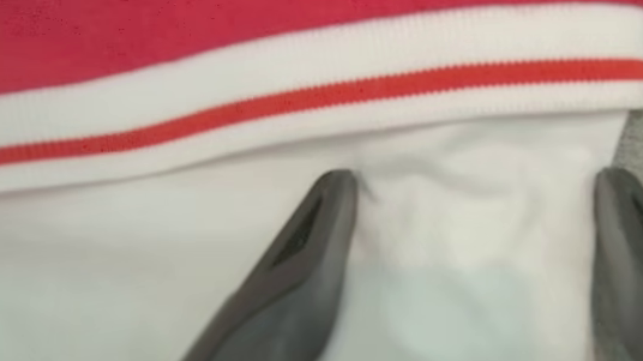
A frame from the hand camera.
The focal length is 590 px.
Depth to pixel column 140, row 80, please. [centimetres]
11.3 centimetres.

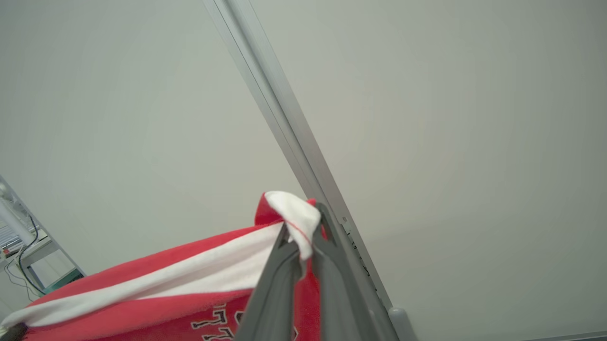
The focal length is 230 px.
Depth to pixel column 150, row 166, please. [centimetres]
52.6 centimetres.

